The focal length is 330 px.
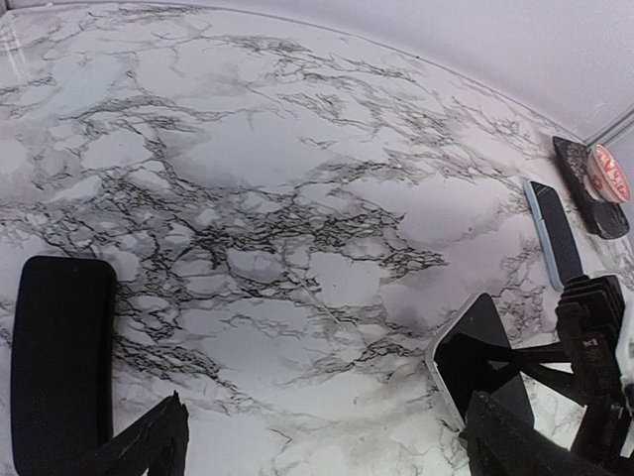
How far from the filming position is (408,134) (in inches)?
13.27

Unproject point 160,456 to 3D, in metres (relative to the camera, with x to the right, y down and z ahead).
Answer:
(-0.048, 0.062, 0.077)

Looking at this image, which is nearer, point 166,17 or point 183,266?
point 183,266

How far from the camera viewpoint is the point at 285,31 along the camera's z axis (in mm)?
350

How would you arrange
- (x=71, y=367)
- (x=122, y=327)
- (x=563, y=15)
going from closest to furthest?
(x=71, y=367)
(x=122, y=327)
(x=563, y=15)

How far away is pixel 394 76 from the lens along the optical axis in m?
0.378

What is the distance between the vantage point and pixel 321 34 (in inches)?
14.59

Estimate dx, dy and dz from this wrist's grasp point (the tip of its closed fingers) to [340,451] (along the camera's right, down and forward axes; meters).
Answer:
(0.010, 0.082, 0.098)

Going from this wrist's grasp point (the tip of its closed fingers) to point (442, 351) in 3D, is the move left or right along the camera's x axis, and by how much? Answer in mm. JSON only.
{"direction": "right", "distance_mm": 72}

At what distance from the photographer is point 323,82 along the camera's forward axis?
32.8cm

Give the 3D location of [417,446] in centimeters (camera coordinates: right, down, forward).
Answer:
(6.9, 14.7, 20.7)

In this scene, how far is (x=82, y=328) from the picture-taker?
0.158 metres

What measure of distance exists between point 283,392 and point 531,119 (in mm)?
591

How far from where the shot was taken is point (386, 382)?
0.221 m

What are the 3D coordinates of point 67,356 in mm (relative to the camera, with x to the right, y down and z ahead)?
(-150, 66, 150)

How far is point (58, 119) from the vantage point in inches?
8.35

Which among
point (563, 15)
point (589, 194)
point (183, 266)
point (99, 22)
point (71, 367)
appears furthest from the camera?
point (589, 194)

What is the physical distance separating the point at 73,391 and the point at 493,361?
0.272 meters

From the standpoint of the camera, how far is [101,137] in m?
0.221

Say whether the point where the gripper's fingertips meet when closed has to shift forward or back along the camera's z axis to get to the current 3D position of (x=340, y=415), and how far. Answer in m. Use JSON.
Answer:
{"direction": "forward", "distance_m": 0.109}

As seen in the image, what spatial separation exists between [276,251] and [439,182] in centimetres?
18.6

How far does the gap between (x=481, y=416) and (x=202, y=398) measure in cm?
15.9

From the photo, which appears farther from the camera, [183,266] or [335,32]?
[335,32]

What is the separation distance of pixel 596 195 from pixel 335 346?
53.8 centimetres

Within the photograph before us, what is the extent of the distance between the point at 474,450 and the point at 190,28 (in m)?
0.426

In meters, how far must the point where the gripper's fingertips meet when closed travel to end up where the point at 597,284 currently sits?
0.123

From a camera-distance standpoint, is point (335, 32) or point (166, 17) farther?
point (335, 32)
